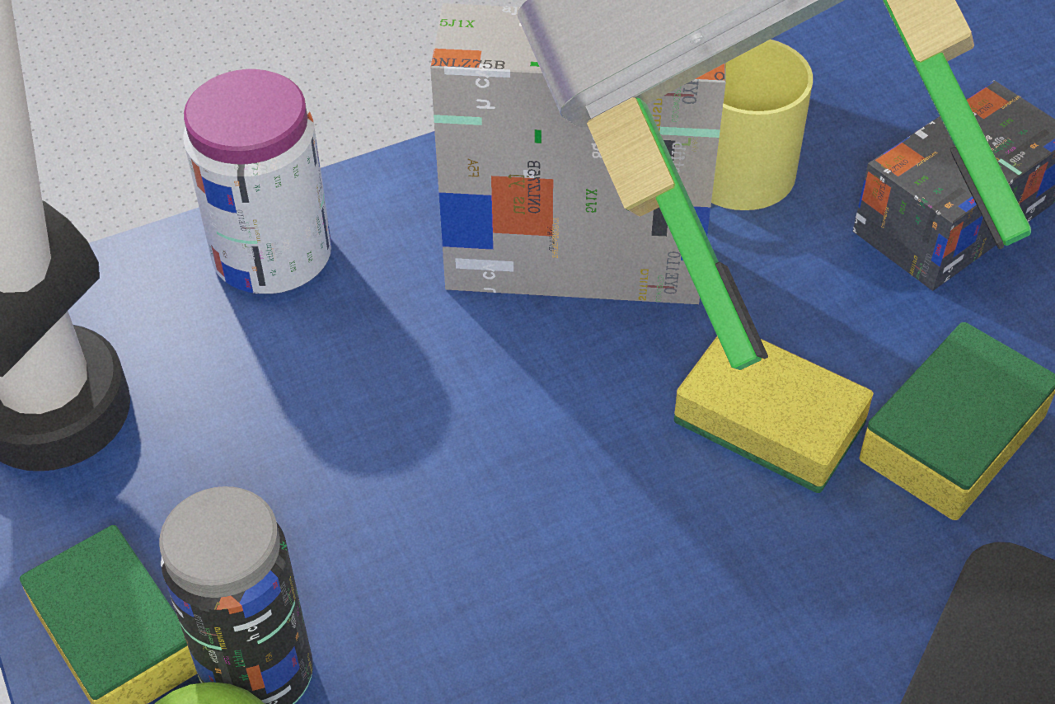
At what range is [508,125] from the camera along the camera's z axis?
3.014 ft

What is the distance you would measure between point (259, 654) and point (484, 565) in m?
0.163

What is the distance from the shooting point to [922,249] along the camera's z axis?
1.019m

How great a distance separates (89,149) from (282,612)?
1.484m

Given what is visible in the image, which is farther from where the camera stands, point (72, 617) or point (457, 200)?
point (457, 200)

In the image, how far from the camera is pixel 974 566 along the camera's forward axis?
88.7cm

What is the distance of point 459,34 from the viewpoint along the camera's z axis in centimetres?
90.7

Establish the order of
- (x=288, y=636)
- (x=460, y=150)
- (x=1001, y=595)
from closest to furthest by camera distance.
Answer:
(x=288, y=636) → (x=1001, y=595) → (x=460, y=150)

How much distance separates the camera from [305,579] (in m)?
0.896

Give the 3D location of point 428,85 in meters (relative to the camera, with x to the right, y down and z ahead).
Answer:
(-0.140, -0.375, 2.203)

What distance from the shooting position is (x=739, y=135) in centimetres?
103.0

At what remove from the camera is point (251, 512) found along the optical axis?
2.477 feet

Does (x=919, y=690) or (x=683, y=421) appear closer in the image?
(x=919, y=690)

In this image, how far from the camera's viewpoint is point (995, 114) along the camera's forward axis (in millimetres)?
1046

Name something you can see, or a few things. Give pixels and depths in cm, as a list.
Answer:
- sponge (958, 420): 91.8 cm

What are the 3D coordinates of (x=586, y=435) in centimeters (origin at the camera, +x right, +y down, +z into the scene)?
(3.6, 5.1, 96.0)

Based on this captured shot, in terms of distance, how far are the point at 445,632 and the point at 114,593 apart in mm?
181

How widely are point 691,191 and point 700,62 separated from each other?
0.388 metres
